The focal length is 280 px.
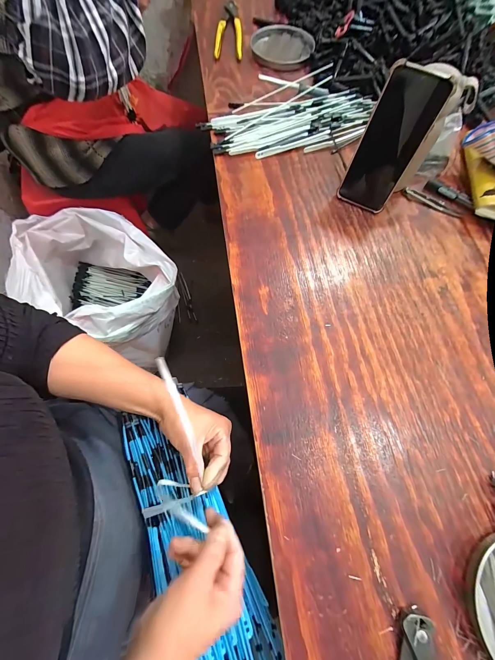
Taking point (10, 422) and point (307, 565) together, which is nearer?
point (10, 422)

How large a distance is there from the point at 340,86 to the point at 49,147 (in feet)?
2.048

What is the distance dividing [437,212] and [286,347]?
348 mm

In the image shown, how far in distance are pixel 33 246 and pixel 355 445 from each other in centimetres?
84.9

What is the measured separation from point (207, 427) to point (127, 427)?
0.122 meters

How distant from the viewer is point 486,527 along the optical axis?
296 millimetres

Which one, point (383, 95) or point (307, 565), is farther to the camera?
point (383, 95)

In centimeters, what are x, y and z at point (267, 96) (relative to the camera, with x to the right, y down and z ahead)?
(3.8, -43.5, 51.5)

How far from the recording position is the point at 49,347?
31.0 centimetres

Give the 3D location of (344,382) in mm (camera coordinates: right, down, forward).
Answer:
(122, 66, 347)

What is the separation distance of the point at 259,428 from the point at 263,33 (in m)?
0.806

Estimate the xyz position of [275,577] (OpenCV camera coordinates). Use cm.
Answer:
(2.8, 24.9, 27.8)

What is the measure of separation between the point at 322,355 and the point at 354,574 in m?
0.228

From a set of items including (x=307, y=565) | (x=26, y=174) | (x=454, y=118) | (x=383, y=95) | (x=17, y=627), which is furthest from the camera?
(x=26, y=174)

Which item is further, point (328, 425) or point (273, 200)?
point (273, 200)

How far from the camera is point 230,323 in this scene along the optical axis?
3.712 feet

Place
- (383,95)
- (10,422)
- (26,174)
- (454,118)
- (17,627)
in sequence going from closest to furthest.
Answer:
(17,627) → (10,422) → (383,95) → (454,118) → (26,174)

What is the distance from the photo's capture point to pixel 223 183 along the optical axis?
453 mm

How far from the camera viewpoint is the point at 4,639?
0.496 feet

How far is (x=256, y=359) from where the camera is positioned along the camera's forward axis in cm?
35.3

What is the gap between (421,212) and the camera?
453 mm

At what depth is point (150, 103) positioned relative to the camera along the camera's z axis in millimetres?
798

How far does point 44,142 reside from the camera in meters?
0.607
